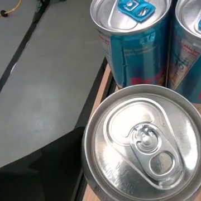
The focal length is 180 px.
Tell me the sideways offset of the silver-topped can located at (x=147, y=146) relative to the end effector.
0.1 cm to the right
